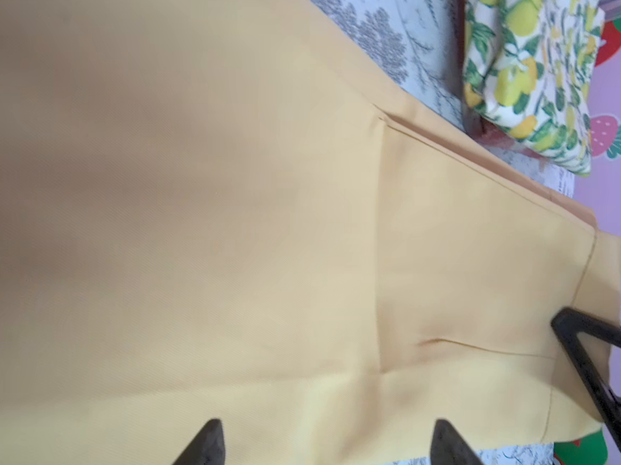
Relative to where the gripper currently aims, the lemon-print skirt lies 14.3 cm to the right and 10.3 cm up.
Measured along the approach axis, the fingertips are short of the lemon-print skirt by 21.6 cm.
